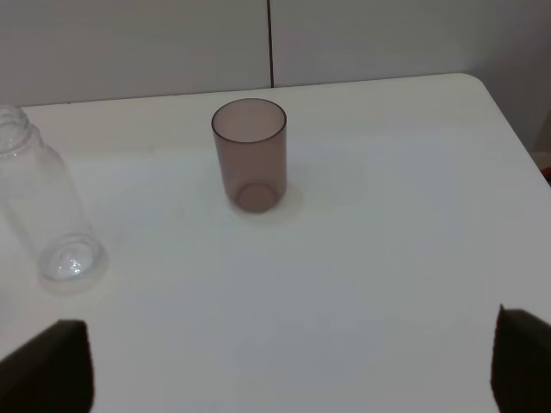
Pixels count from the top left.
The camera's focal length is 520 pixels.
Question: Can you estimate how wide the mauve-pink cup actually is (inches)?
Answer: About 2.5 in.

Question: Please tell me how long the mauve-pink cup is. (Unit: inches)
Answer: About 4.4 in.

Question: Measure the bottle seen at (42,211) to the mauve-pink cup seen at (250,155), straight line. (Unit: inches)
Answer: About 6.9 in.

